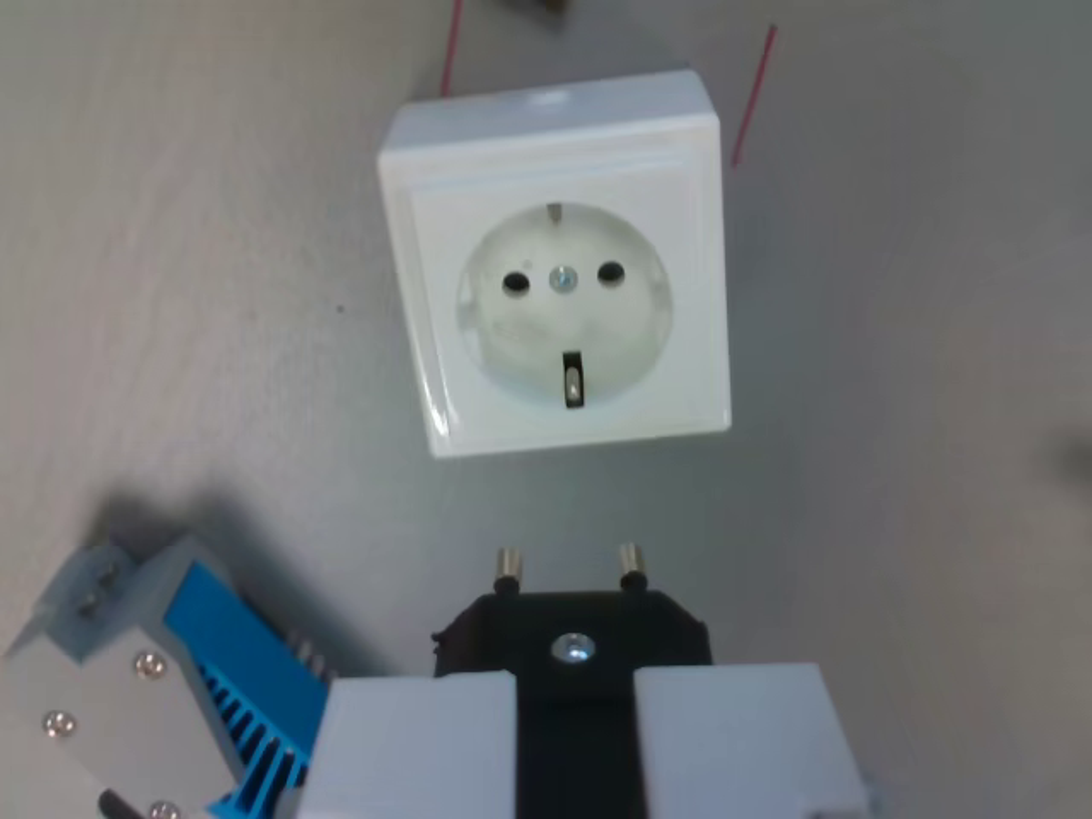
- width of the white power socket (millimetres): 57
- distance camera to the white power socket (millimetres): 194
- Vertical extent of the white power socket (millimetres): 50
